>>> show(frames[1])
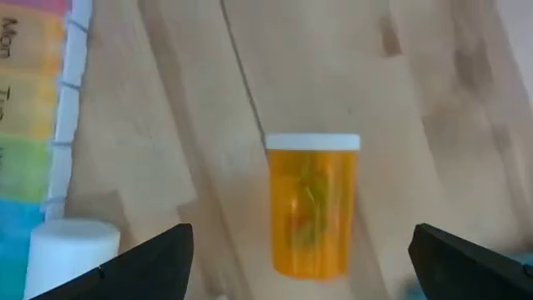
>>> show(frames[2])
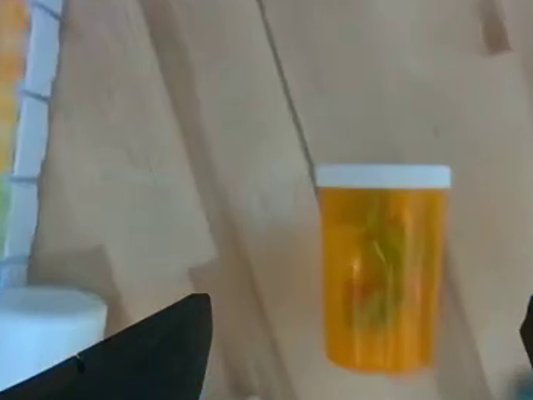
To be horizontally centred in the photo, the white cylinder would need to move right.
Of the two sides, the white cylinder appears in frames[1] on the left.
